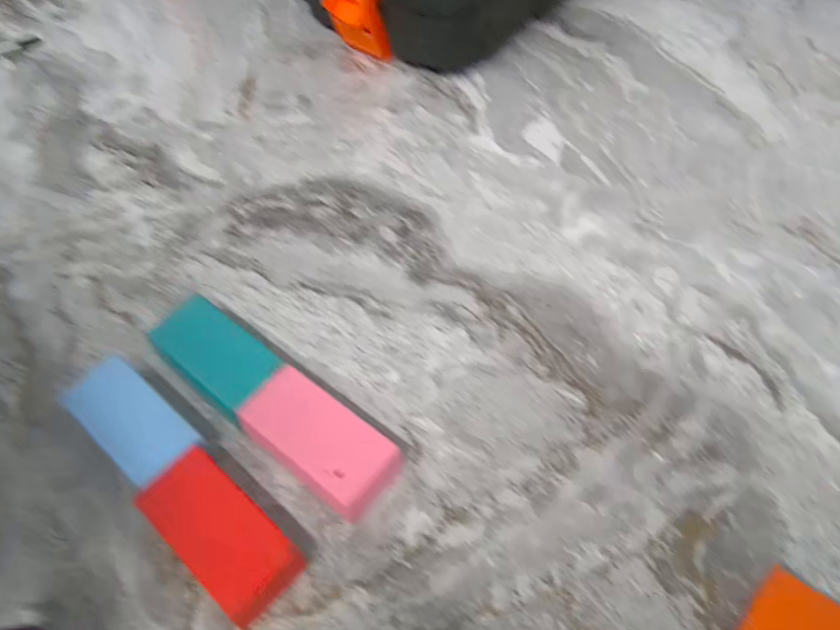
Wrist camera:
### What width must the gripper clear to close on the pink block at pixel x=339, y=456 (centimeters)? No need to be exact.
3 centimeters or so.

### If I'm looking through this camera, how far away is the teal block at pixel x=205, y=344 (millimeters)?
It's roughly 267 millimeters from the lens.

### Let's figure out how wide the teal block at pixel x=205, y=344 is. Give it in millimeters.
Close to 30 millimeters.

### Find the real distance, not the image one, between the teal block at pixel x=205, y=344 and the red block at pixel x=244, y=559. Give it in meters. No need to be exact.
0.09 meters or so.

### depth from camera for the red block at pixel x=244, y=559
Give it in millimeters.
213 millimeters, roughly.

